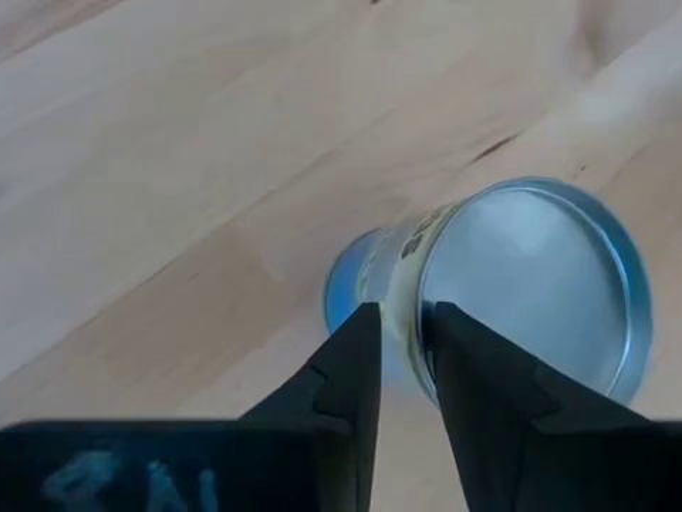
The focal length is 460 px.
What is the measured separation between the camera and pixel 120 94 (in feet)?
0.594

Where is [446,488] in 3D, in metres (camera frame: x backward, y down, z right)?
(-0.205, 0.104, 0.048)

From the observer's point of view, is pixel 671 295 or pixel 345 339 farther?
pixel 671 295

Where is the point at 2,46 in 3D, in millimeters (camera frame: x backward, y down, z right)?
(-172, -77, -124)

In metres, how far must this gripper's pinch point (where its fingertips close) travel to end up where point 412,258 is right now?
0.019

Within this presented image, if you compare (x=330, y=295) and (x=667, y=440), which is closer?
(x=667, y=440)

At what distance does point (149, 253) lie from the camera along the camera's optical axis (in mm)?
180

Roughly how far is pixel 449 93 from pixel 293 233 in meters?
0.101

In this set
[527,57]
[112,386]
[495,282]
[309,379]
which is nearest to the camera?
[309,379]

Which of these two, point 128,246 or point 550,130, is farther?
point 550,130

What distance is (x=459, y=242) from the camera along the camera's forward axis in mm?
119

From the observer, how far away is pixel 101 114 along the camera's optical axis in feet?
0.587

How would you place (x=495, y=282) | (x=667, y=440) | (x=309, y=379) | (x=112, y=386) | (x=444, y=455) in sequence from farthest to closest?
(x=444, y=455) > (x=112, y=386) > (x=495, y=282) > (x=309, y=379) > (x=667, y=440)

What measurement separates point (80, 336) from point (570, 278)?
6.62 inches

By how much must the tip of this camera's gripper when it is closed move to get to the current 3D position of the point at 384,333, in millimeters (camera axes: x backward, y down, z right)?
(-11, 2, -3)

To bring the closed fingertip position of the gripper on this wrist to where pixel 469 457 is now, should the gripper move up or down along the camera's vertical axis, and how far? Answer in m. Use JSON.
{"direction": "down", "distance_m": 0.018}

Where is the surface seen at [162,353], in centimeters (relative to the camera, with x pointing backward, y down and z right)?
(-17.9, 3.7, -6.8)

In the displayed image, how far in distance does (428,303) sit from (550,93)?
0.574 ft

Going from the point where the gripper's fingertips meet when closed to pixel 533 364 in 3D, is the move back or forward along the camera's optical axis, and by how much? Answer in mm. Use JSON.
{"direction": "back", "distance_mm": 35}

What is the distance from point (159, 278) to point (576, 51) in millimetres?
233

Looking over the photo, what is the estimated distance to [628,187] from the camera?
24.1 cm

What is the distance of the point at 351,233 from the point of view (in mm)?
201

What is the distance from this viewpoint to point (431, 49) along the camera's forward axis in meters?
0.216

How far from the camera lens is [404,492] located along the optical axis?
7.86 inches

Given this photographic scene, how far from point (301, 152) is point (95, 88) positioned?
8.2 centimetres

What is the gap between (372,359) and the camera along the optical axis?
85mm

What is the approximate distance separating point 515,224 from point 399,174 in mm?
92
